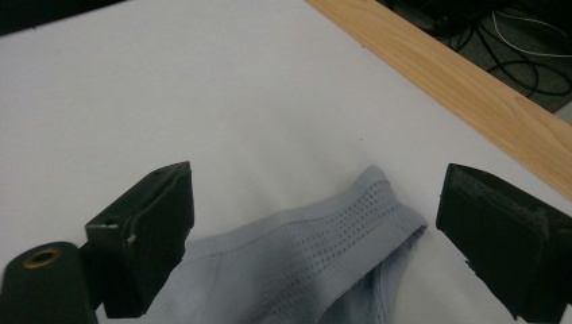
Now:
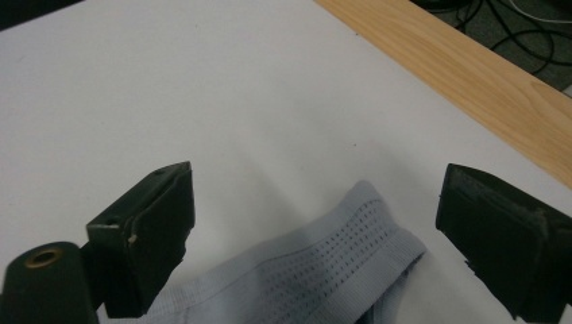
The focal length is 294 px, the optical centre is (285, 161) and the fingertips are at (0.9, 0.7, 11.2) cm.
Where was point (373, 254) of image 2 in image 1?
[381, 223]
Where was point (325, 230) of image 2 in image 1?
[339, 204]
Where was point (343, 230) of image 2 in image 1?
[355, 204]
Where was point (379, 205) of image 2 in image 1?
[387, 185]
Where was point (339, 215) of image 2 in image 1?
[352, 193]
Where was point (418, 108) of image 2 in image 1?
[418, 112]
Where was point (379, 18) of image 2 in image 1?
[383, 35]
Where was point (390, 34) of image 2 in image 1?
[392, 49]
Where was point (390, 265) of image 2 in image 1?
[395, 232]
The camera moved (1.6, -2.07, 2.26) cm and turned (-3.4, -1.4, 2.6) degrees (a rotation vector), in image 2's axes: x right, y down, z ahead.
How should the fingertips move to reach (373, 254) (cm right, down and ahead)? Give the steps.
Same point in image 1: (381, 223)
Lens distortion: small
Corrected for the turn = (381, 223) rotated by (3.4, 1.4, -2.6) degrees = (390, 201)
Parallax in y = 201 - 254 = -53 px
Pixels from centre = 201 - 161 = 40 px
Depth = (focal length × move down - pixels from centre × move ahead) / parallax = (294 × (-2.07) - 40 × 2.26) / (-53) = (-608.58 - 90.4) / (-53) = -698.98 / (-53) = 13.2 cm
Right of the camera = (x - centre x) × depth / focal length = (373 - 285) × 13.2 / 294 = 4.0 cm
Down from the camera = (y - centre y) × depth / focal length = (254 - 161) × 13.2 / 294 = 4.2 cm
From the fingertips = (right, down, depth) - fingertips = (4.0, 4.2, 13.2) - (0.9, 0.7, 11.2) = (3.1, 3.5, 2.0) cm
Between the fingers? no
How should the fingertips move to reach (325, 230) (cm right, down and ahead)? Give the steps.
Same point in image 1: (339, 204)
Lens distortion: small
Corrected for the turn = (339, 204) rotated by (3.4, 1.4, -2.6) degrees = (348, 184)
Parallax in y = 184 - 230 = -46 px
Pixels from centre = 184 - 161 = 23 px
Depth = (focal length × move down - pixels from centre × move ahead) / parallax = (294 × (-2.07) - 23 × 2.26) / (-46) = (-608.58 - 51.98) / (-46) = -660.56 / (-46) = 14.4 cm
Right of the camera = (x - centre x) × depth / focal length = (325 - 285) × 14.4 / 294 = 2.0 cm
Down from the camera = (y - centre y) × depth / focal length = (230 - 161) × 14.4 / 294 = 3.4 cm
From the fingertips = (right, down, depth) - fingertips = (2.0, 3.4, 14.4) - (0.9, 0.7, 11.2) = (1.1, 2.7, 3.2) cm
Between the fingers? no
